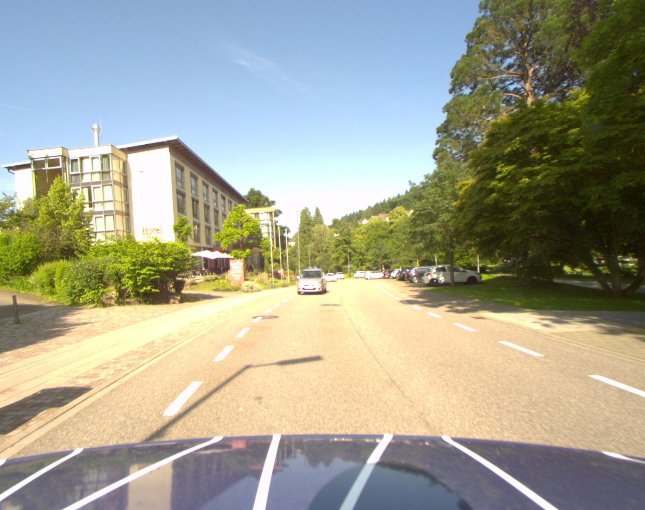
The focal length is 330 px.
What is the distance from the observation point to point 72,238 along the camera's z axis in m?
19.6

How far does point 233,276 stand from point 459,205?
16607 mm

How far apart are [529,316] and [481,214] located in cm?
585

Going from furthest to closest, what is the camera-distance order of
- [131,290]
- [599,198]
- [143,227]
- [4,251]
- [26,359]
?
[143,227] → [4,251] → [131,290] → [599,198] → [26,359]

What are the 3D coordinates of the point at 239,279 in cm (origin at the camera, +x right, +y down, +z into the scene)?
(-686, 201, 2597)

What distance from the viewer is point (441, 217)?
19956mm

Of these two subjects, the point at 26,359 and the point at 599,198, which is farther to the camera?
the point at 599,198

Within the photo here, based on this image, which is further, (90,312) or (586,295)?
(586,295)

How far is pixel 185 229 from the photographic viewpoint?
26.4 meters

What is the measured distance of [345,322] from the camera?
1024cm

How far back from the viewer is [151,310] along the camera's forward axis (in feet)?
41.0

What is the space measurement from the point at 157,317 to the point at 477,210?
46.0 ft

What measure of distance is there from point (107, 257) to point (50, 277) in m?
2.71

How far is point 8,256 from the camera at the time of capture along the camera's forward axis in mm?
14746

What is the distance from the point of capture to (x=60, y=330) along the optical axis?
8.46m

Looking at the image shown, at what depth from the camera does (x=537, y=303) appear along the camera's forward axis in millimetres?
13297

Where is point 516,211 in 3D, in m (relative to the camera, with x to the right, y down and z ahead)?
(7.55, -1.71, 14.53)

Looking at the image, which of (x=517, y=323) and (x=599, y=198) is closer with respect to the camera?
(x=517, y=323)

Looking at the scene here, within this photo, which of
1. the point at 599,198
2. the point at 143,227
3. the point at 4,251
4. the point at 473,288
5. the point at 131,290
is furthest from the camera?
the point at 143,227

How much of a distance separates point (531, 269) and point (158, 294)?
66.7 ft

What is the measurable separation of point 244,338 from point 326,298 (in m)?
11.3

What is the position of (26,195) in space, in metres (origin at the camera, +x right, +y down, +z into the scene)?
(-31.76, -6.46, 31.49)

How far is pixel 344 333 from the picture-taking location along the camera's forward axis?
8330 millimetres
